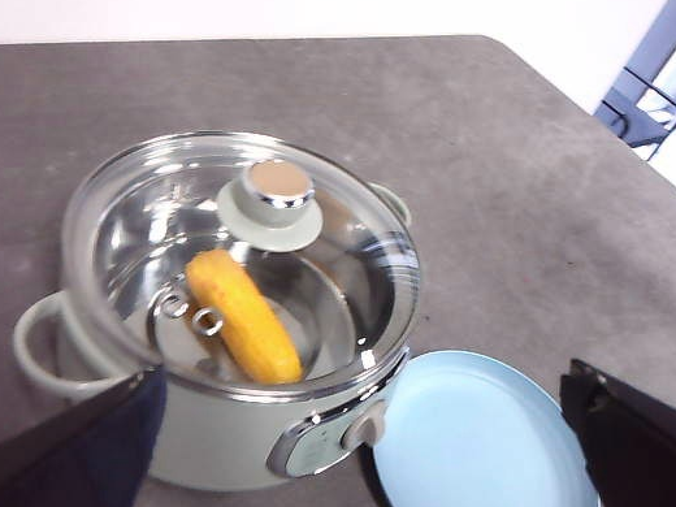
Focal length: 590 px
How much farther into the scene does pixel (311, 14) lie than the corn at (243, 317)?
About 497 millimetres.
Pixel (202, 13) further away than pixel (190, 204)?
Yep.
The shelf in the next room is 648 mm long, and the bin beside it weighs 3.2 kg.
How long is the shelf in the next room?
The shelf in the next room is 648 mm long.
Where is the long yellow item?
Inside the pot, under the lid
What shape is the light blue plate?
Round
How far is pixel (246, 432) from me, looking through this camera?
About 341 millimetres.
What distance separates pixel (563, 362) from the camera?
About 606 millimetres.
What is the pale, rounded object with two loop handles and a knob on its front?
An electric cooking pot
